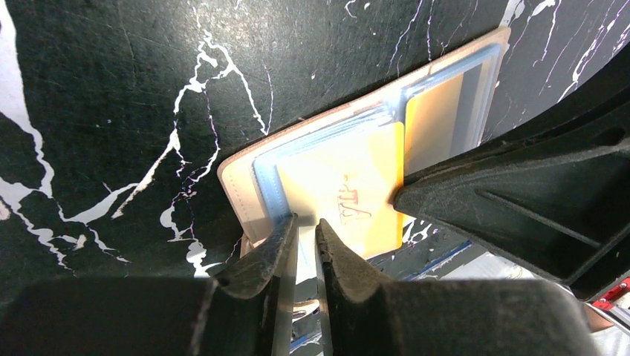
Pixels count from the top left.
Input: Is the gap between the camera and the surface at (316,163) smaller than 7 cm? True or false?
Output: False.
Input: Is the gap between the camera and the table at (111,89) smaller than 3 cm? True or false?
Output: False.
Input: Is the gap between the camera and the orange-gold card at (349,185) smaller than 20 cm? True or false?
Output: True.
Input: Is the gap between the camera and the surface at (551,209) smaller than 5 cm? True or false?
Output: False.
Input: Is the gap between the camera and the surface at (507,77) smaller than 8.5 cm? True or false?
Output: False.
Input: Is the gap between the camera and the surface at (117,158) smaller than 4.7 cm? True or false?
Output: False.
